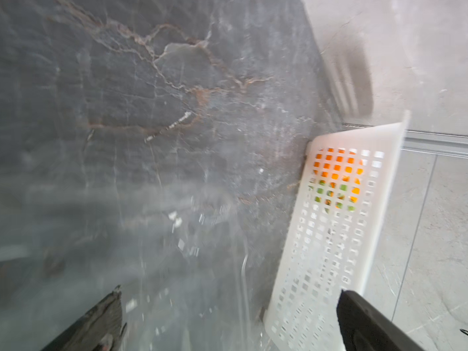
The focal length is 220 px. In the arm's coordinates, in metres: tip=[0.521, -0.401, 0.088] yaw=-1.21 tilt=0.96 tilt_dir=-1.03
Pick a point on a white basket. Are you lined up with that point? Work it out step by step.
White basket: at (344, 253)
Spot straight below the gripper: (143, 253)
Offset right in the image ≈ 0.192 m
Offset up in the image ≈ -0.075 m
Image right, in the arm's axes = (cos(yaw), sin(yaw)) = (cos(-1.21), sin(-1.21)) = (0.353, -0.936)
Image up, in the arm's axes = (-sin(yaw), cos(yaw)) = (0.936, 0.353)
Move = offset right × image right + offset up × image up = 0.192 × (0.353, -0.936) + (-0.075) × (0.936, 0.353) = (-0.002, -0.206) m
Goal = tip + move = (0.521, -0.401) + (-0.002, -0.206) = (0.519, -0.607) m
Length of the move = √((-0.002)² + (-0.206)²) = 0.206 m
Lined up (within 0.02 m)? 0.206 ≥ 0.02, so no
